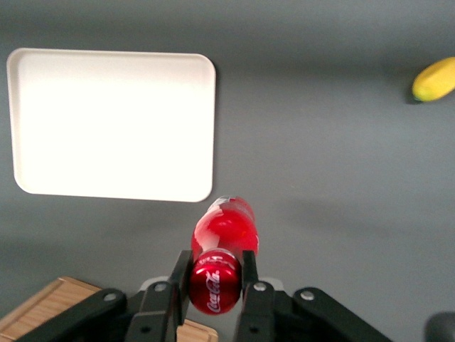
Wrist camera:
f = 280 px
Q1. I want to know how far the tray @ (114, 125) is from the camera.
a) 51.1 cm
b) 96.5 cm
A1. a

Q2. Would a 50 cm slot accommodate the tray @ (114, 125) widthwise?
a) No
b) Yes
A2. b

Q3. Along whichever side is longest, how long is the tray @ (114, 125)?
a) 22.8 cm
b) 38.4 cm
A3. b

